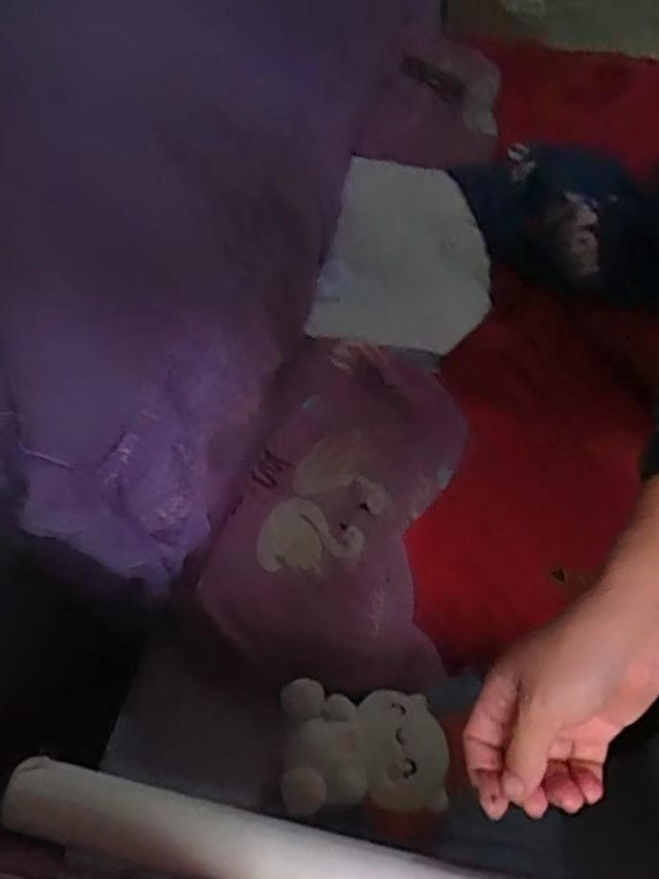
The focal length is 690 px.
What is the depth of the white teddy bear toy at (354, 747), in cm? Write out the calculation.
Edge pixels: (282, 755), (449, 754)
True size ~ 20.6 cm
Apparent size = sqrt((449 - 282)**2 + (755 - 754)**2) = 167 px
Depth = focal length * true size / apparent size = 690 * 20.6 / 167 = 85.1 cm
